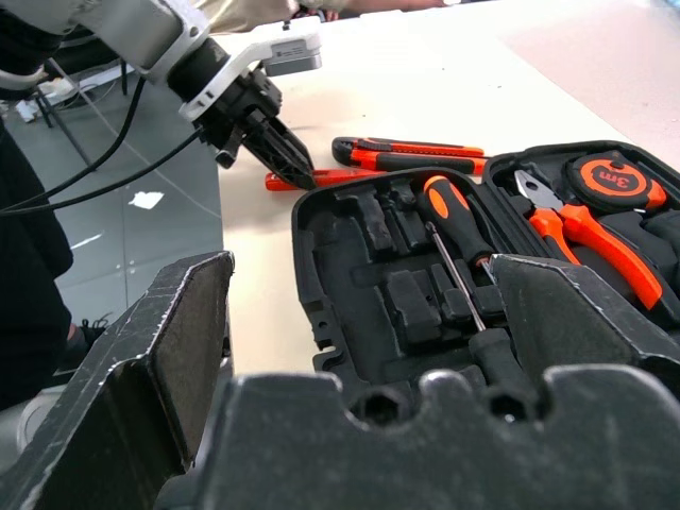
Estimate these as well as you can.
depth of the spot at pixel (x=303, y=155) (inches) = 14
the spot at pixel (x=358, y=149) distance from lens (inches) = 15
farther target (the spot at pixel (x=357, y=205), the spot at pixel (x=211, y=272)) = spot at pixel (x=357, y=205)
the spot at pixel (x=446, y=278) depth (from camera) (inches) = 10
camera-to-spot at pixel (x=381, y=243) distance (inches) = 11
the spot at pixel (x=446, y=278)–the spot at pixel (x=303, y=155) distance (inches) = 6
